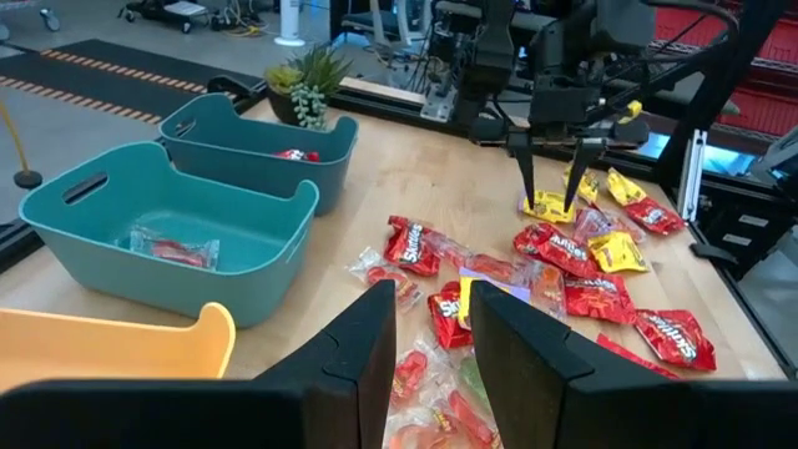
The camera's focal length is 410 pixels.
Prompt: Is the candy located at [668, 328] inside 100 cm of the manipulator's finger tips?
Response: Yes

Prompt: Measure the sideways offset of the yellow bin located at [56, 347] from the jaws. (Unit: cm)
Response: left by 24.4

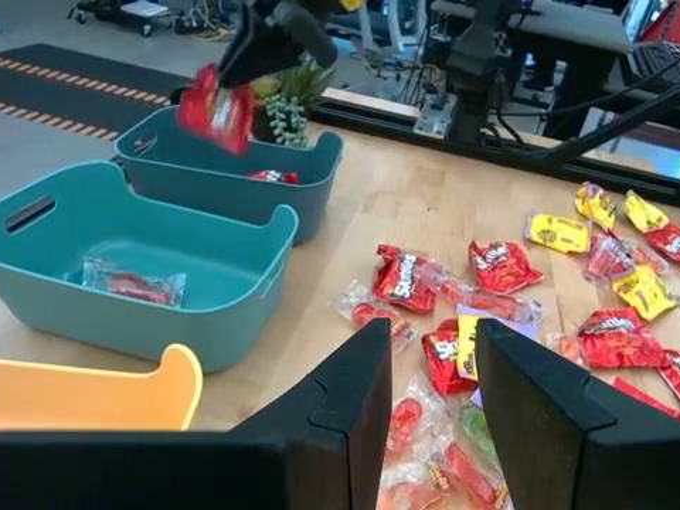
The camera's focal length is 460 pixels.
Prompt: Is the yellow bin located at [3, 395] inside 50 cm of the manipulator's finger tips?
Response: Yes

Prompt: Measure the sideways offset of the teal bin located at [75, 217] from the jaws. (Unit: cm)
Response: left by 28.4

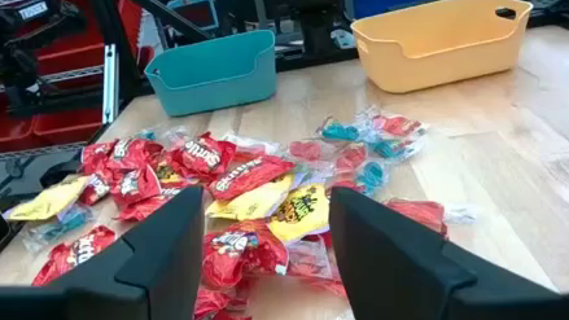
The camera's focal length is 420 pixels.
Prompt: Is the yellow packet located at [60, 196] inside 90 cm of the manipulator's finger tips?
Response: Yes

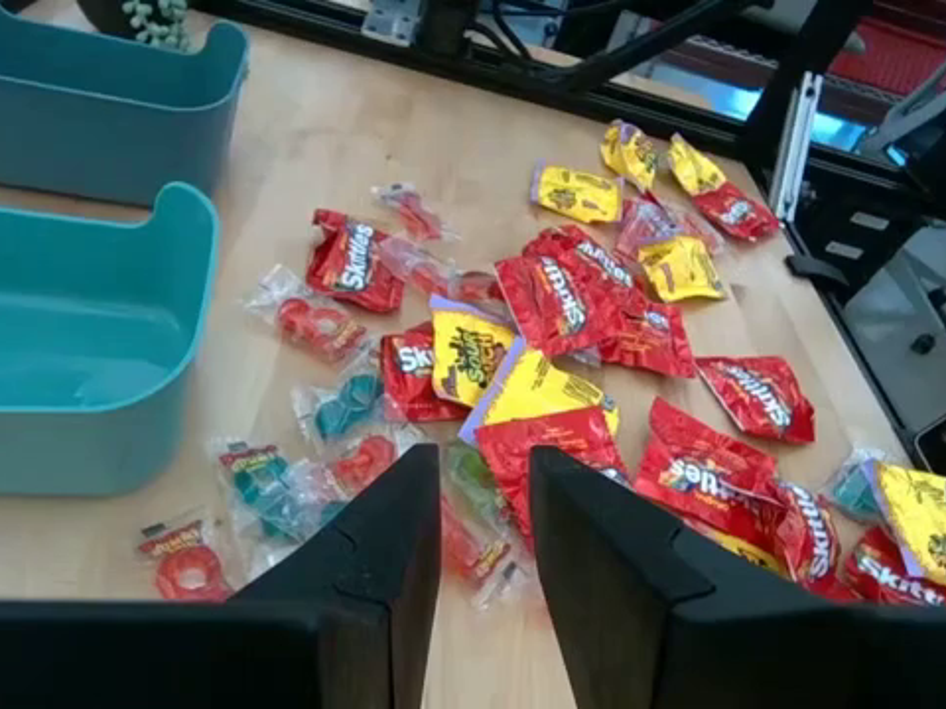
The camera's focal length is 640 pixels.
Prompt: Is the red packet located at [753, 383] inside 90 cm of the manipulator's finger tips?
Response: Yes

